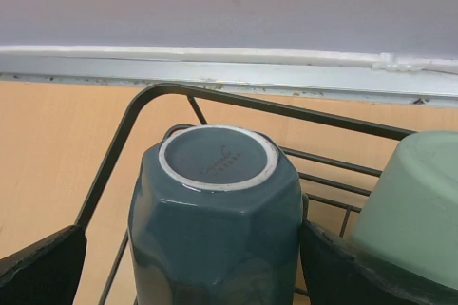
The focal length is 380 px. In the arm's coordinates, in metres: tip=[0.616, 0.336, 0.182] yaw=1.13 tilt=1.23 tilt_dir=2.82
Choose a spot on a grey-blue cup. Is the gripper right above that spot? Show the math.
Grey-blue cup: pixel (217, 296)
Spot straight below the gripper: (191, 232)
Error right in the image ≈ 0.009 m
Error up in the image ≈ -0.024 m
Image right, in the arm's axes = (cos(yaw), sin(yaw)) = (cos(1.13), sin(1.13)) = (0.427, 0.904)
Image up, in the arm's axes = (-sin(yaw), cos(yaw)) = (-0.904, 0.427)
Move = error right × image right + error up × image up = 0.009 × (0.427, 0.904) + (-0.024) × (-0.904, 0.427) = (0.026, -0.002) m
New position = tip + move = (0.616, 0.336) + (0.026, -0.002) = (0.642, 0.334) m
Length of the move = √(0.026² + (-0.002)²) = 0.026 m
Lined up (within 0.02 m)? 0.026 ≥ 0.02, so no
